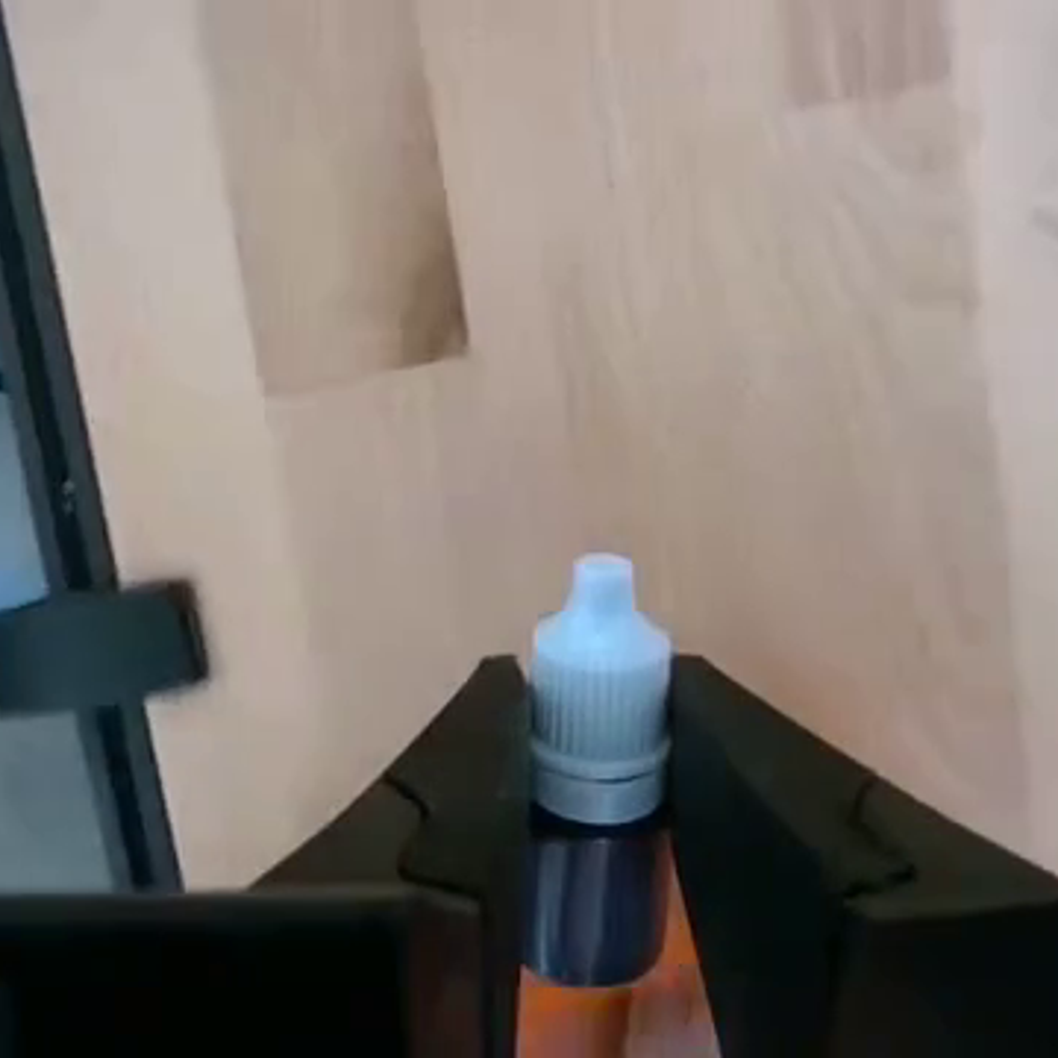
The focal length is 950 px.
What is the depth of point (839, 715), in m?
0.18
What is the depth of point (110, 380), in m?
0.21
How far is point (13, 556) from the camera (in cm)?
55.1
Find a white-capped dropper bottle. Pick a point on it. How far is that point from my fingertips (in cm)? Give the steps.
Where the fingertips would meet: pixel (585, 695), depth ≈ 10.9 cm
White-capped dropper bottle: pixel (598, 648), depth ≈ 9.5 cm
Ahead = object depth - fingertip depth = 9.5 - 10.9 = -1.4 cm
Right of the fingertips ≈ 0.0 cm
Down from the fingertips ≈ -0.7 cm
Distance = √(ahead² + right² + down²) = √((-1.4)² + 0.0² + (-0.7)²) = 1.6 cm
